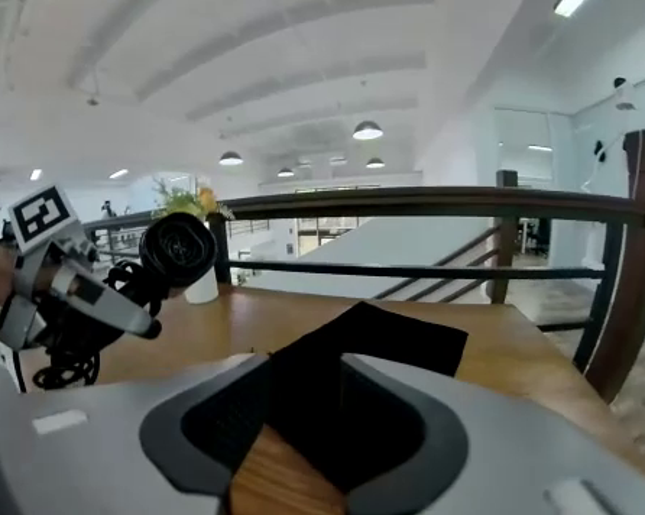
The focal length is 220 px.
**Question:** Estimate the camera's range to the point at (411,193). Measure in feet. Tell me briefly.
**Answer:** That's 1.8 feet.

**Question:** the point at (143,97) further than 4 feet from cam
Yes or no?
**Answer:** yes

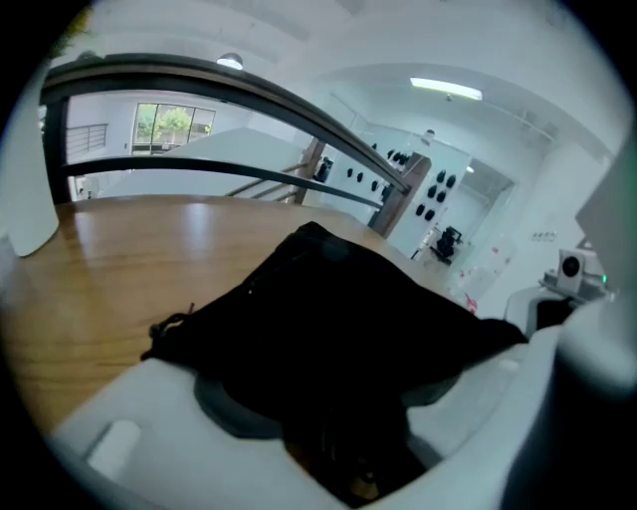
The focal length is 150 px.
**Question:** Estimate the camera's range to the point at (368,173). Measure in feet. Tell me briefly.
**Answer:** That's 10.3 feet.

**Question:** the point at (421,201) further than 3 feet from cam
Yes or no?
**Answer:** yes

